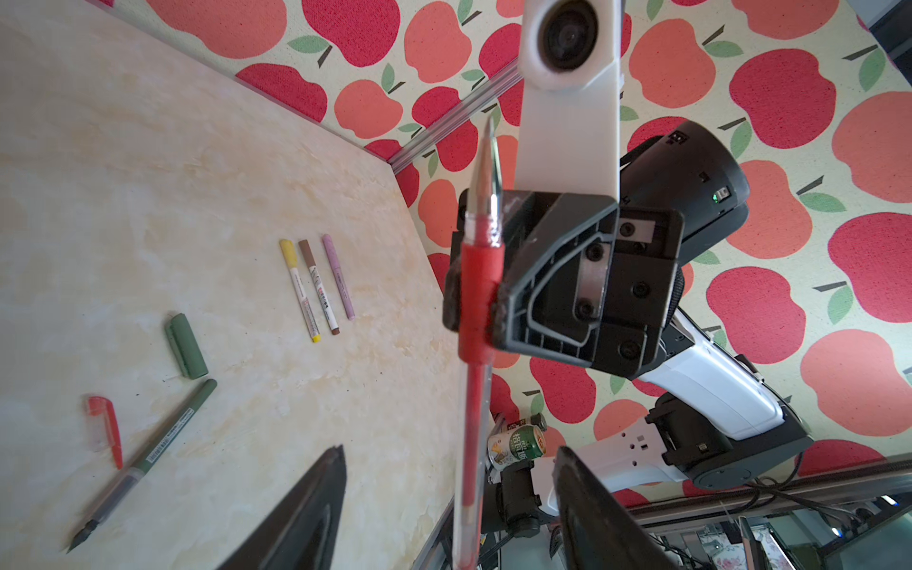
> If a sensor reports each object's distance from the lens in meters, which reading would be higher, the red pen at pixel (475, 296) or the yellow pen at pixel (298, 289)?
The yellow pen
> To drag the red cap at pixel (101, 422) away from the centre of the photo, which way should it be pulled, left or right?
Left
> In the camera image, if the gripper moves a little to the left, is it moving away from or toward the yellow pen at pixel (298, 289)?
Toward
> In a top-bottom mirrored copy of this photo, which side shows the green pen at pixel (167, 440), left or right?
Left
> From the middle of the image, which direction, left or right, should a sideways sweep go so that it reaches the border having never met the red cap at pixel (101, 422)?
Right
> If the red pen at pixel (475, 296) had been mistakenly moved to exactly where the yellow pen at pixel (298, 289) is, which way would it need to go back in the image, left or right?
Right
